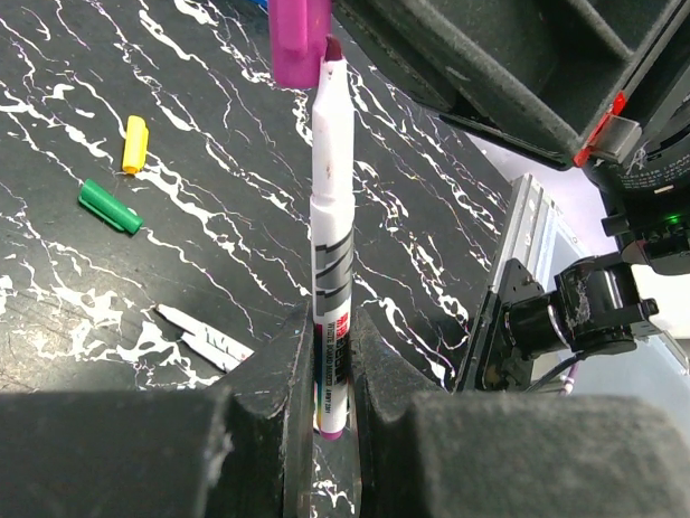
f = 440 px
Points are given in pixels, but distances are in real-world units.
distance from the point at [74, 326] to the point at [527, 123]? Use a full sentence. The point at [74, 326] and the point at [527, 123] are 253 mm apart.
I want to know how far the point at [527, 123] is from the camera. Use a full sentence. The camera is separated from the point at [527, 123] by 100 mm.
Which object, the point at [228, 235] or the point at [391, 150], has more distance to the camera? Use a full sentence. Of the pair the point at [228, 235] and the point at [391, 150], the one farther out is the point at [391, 150].
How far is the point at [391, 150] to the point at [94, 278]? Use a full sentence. Taking depth into account, the point at [391, 150] and the point at [94, 278] are 338 mm apart.
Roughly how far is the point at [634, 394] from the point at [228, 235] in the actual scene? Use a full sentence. The direct distance between the point at [634, 394] and the point at [228, 235] works out to 634 mm.
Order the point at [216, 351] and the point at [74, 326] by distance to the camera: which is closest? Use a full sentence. Of the two, the point at [216, 351] and the point at [74, 326], the one nearest the camera is the point at [74, 326].
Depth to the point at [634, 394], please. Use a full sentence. Along the camera's viewing axis, the point at [634, 394] is 638 mm out.
